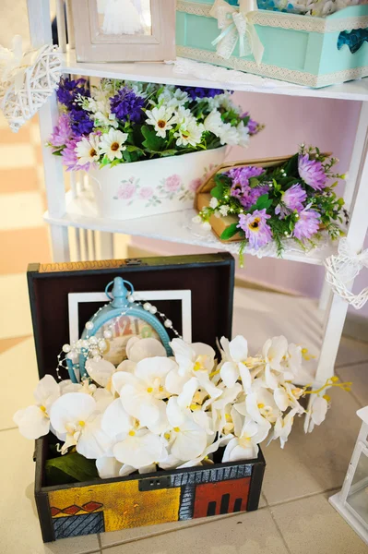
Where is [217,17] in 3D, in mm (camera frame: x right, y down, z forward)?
(69, -539, 1090)

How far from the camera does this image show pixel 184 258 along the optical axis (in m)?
1.26

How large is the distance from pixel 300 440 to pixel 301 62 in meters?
0.95

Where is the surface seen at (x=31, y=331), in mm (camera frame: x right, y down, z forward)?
(-505, 182, 1743)

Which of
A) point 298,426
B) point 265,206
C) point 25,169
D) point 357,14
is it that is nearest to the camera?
point 357,14

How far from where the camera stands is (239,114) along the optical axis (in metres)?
1.36

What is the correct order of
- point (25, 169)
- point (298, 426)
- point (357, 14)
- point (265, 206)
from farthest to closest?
point (25, 169) > point (298, 426) > point (265, 206) > point (357, 14)

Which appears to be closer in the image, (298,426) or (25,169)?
(298,426)

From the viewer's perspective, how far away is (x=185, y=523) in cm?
120

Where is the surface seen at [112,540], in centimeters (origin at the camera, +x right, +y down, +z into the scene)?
(-16, 58, 116)

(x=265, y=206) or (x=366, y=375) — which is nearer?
(x=265, y=206)

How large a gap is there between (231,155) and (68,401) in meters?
1.05

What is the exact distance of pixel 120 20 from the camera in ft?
3.70

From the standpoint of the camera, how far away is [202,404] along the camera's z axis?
3.82ft

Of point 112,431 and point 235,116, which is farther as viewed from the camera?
point 235,116

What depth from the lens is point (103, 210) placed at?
1333 mm

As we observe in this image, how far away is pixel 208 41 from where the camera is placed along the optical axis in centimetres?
115

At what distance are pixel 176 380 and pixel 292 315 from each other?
2.56 feet

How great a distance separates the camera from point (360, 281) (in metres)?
1.69

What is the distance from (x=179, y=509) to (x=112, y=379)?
1.12 feet

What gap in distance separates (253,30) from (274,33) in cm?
4

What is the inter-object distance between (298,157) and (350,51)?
0.87 feet

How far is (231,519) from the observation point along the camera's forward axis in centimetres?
121
